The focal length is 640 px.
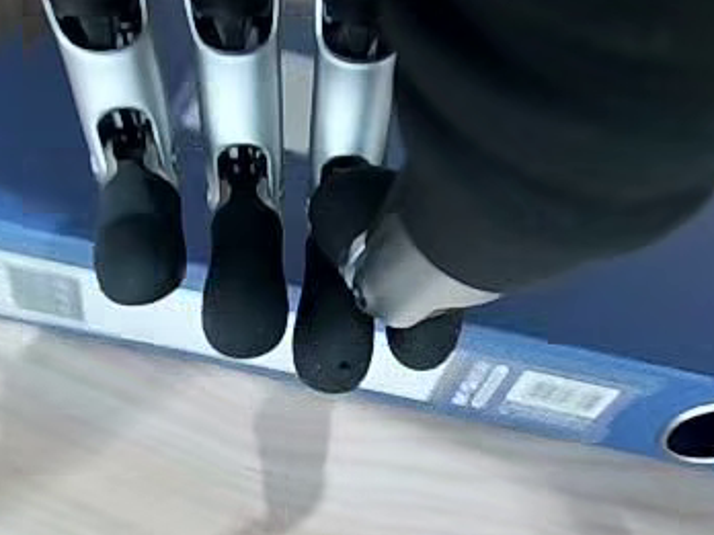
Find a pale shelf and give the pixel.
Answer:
(42,499)

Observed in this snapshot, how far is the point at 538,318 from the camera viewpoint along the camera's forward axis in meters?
0.17

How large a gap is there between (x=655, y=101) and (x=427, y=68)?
0.02 metres

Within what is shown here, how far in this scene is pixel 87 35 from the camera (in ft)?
0.37

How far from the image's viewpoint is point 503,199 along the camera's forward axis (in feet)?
0.23

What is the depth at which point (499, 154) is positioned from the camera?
6.7cm

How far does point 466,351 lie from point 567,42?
4.75 inches

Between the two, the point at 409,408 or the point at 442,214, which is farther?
the point at 409,408

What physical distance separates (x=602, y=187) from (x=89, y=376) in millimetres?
131

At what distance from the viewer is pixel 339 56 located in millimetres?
123

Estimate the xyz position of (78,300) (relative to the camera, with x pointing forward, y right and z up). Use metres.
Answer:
(0.160, -0.072, -0.008)

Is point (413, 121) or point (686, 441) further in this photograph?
point (686, 441)

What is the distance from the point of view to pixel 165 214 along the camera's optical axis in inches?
4.74

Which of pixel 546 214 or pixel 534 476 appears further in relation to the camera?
pixel 534 476

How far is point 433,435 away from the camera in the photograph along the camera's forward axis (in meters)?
0.17

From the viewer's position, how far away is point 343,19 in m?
0.11

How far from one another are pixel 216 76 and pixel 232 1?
22 millimetres

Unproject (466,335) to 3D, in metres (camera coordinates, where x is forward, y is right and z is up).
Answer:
(0.165, 0.027, -0.017)
